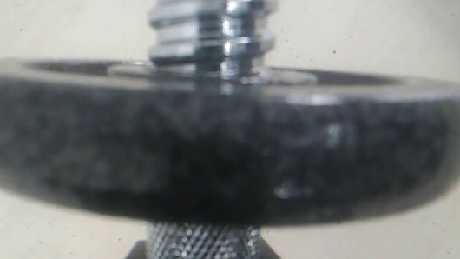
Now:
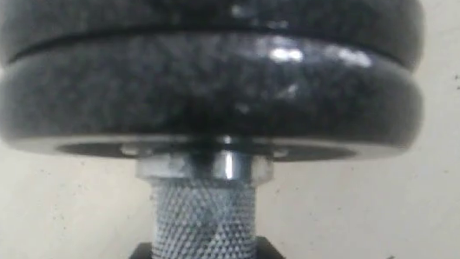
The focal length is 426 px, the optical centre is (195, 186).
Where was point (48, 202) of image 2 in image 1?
out of view
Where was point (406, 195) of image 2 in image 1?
[303, 253]
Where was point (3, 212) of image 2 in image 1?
out of view
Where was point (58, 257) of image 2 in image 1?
out of view
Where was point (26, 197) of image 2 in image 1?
out of view
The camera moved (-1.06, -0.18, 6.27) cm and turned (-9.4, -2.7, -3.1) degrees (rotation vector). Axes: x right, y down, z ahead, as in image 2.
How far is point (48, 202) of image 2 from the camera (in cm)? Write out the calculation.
In image 1: out of view, so can't triangulate
Estimated depth: about 20.5 cm
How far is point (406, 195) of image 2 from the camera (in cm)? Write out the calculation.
In image 1: (303, 253)
Lens distortion: small
Without the rotation = (303, 253) rotated by (9.4, 2.7, 3.1) degrees = (321, 189)
Shift in x = 321 - 406 = -85 px
Pixels from centre = 321 - 195 = 126 px
Depth = (focal length * move right - pixels from centre * move ahead) / shift = (426 * (-1.06) - 126 * 6.27) / (-85) = (-451.56 - 790.02) / (-85) = -1241.58 / (-85) = 14.6 cm
